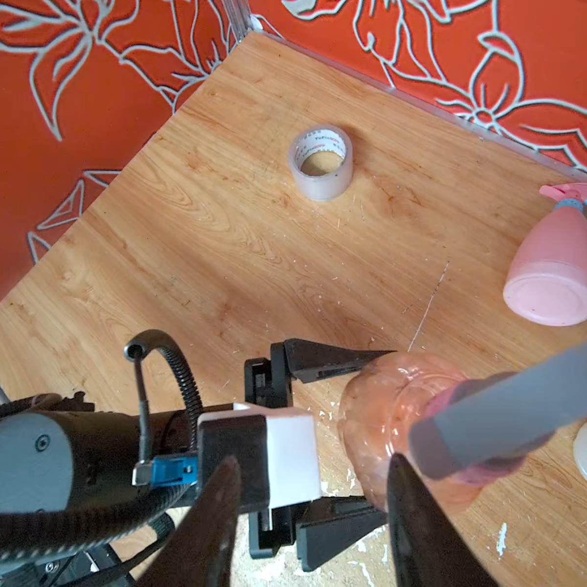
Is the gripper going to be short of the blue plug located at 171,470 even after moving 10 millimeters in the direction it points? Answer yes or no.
yes
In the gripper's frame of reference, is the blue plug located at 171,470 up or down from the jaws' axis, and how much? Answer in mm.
34 millimeters down
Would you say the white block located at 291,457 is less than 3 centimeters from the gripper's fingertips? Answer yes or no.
no
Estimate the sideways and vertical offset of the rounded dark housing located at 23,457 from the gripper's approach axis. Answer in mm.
131 millimeters left and 41 millimeters down
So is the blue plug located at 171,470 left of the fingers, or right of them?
left
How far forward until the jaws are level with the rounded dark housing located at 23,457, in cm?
3.6 centimeters
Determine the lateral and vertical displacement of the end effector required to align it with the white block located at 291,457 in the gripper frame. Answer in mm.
10 millimeters left and 30 millimeters down
